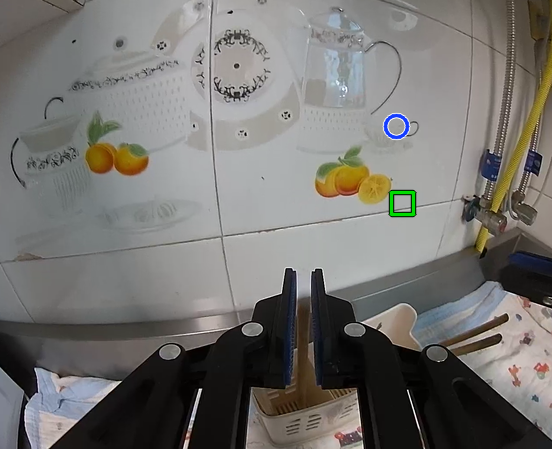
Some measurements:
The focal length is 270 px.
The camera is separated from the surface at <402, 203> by thirty-two centimetres.
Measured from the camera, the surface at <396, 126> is twenty-six centimetres away.
